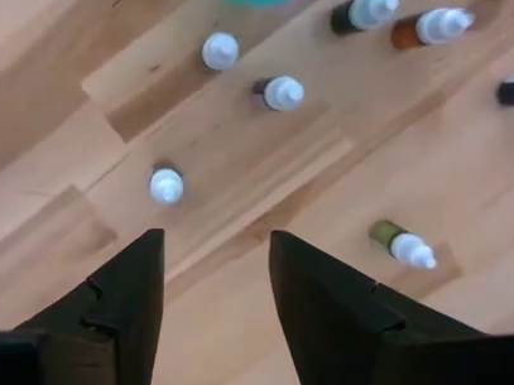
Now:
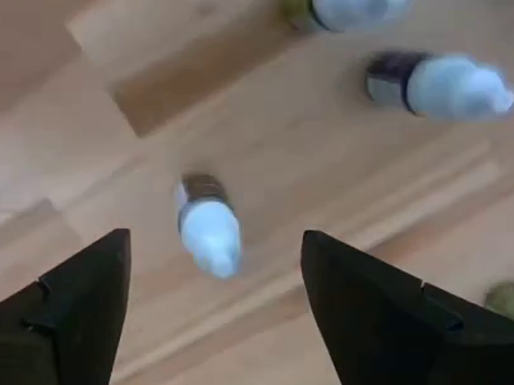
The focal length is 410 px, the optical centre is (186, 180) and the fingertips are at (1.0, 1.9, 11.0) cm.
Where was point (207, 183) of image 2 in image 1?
[166, 166]
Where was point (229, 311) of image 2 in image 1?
[193, 255]
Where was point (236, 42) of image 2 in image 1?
[174, 82]
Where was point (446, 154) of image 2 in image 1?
[313, 137]
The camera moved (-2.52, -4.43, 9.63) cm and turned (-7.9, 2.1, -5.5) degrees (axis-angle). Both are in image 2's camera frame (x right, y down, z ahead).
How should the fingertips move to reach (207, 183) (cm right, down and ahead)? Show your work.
Same point in image 1: (166, 166)
Lens distortion: small
Corrected for the turn = (166, 166) rotated by (7.9, -2.1, 5.5) degrees = (155, 106)
Parallax in y = 106 - 183 = -77 px
Pixels from centre = 106 - 180 = -74 px
Depth = (focal length × move down - pixels from centre × move ahead) / parallax = (410 × (-4.43) - (-74) × 9.63) / (-77) = (-1816.3 - (-712.62)) / (-77) = -1103.68 / (-77) = 14.3 cm
Right of the camera = (x - centre x) × depth / focal length = (207 - 186) × 14.3 / 410 = 0.7 cm
Down from the camera = (y - centre y) × depth / focal length = (183 - 180) × 14.3 / 410 = 0.1 cm
Offset = (right, down, depth) - fingertips = (0.7, 0.1, 14.3) - (1.0, 1.9, 11.0) = (-0.3, -1.8, 3.3) cm
Is that point where the fingertips would close? no
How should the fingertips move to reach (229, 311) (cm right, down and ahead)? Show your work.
Same point in image 1: (193, 255)
Lens distortion: small
Corrected for the turn = (193, 255) rotated by (7.9, -2.1, 5.5) degrees = (174, 197)
Parallax in y = 197 - 311 = -114 px
Pixels from centre = 197 - 180 = 17 px
Depth = (focal length × move down - pixels from centre × move ahead) / parallax = (410 × (-4.43) - 17 × 9.63) / (-114) = (-1816.3 - 163.71) / (-114) = -1980.01 / (-114) = 17.4 cm
Right of the camera = (x - centre x) × depth / focal length = (229 - 186) × 17.4 / 410 = 1.8 cm
Down from the camera = (y - centre y) × depth / focal length = (311 - 180) × 17.4 / 410 = 5.6 cm
Offset = (right, down, depth) - fingertips = (1.8, 5.6, 17.4) - (1.0, 1.9, 11.0) = (0.8, 3.7, 6.4) cm
Is that point where the fingertips would close? no
